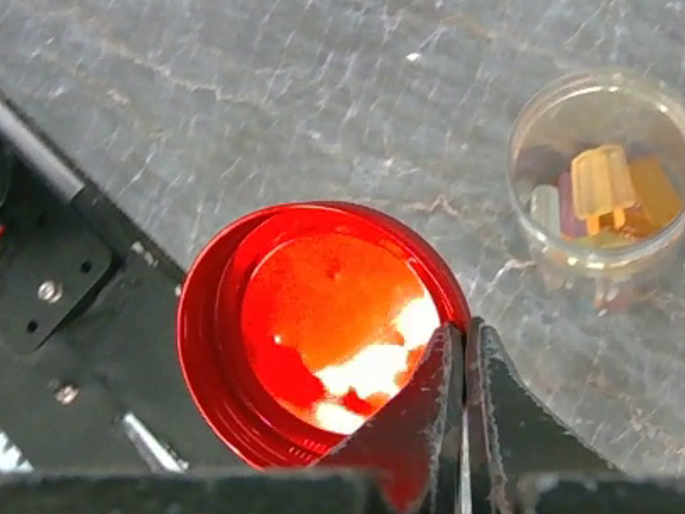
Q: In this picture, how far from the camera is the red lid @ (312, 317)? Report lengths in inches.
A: 6in.
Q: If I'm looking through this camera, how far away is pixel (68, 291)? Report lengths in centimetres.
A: 40cm.
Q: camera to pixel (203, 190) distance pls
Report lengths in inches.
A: 16in.
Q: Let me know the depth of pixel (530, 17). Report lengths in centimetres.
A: 36cm.
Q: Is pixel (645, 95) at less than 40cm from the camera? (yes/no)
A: Yes.
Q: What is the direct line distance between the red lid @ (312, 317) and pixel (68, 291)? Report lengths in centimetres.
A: 27cm.
